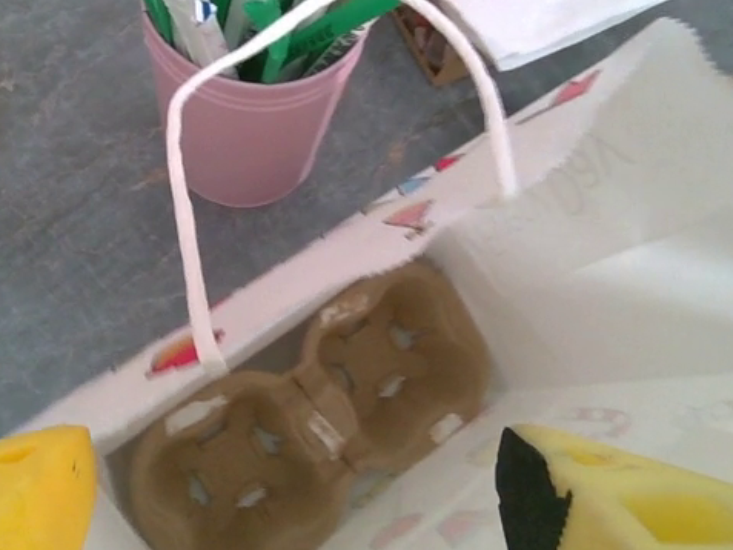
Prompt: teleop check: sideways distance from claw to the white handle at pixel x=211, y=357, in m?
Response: 0.015 meters left

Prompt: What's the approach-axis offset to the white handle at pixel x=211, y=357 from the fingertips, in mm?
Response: 28 millimeters

